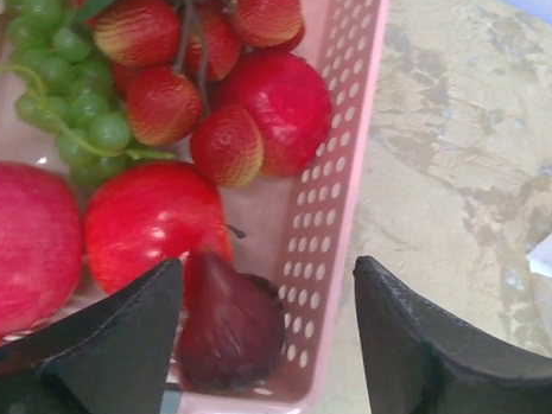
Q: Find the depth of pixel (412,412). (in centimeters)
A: Close to 8.0 cm.
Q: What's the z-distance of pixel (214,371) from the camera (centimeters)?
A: Somewhere near 20.6 cm.
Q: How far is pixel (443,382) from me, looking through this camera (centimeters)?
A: Somewhere near 6.4 cm.
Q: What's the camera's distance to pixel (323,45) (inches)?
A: Somewhere near 12.8 in.
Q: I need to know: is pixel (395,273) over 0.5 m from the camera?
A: No
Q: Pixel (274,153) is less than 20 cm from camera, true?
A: No
